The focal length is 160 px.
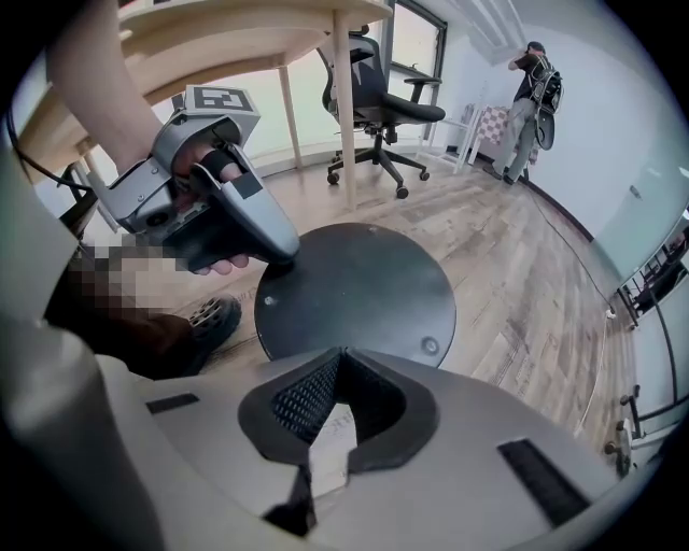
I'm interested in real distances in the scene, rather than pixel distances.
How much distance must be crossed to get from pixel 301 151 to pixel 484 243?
1.349m

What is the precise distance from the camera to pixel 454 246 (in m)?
0.564

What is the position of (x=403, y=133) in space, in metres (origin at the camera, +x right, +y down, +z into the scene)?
(0.705, -1.658, 1.542)

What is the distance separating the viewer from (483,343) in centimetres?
34.3

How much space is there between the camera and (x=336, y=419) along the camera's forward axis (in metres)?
0.264

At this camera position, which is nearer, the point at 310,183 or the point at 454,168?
the point at 310,183

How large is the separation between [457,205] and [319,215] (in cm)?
77.2

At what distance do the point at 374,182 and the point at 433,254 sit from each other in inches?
23.44

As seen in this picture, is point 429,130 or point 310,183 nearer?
point 310,183

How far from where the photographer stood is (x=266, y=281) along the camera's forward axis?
139 millimetres

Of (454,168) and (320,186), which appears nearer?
(320,186)

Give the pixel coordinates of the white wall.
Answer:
(603,129)

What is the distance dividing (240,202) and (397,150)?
71.74 inches

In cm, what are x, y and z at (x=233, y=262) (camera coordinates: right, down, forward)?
(-10.3, -0.9, 13.3)

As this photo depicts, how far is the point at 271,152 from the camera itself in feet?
3.598

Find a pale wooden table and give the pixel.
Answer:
(269,26)

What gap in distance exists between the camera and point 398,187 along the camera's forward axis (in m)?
0.740

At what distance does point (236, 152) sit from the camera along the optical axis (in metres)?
0.094

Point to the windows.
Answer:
(415,38)

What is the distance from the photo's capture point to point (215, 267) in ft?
0.408
